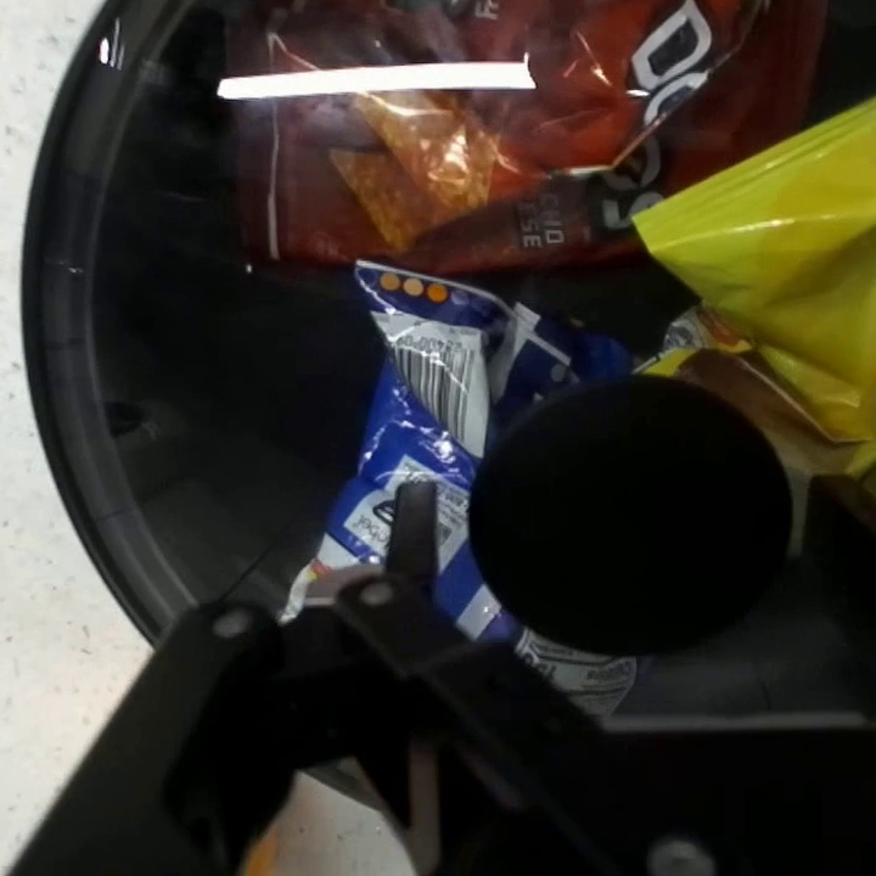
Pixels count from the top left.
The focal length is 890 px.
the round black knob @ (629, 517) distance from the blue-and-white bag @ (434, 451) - 99 millimeters
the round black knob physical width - 54 millimeters
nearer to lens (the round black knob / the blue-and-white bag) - the round black knob
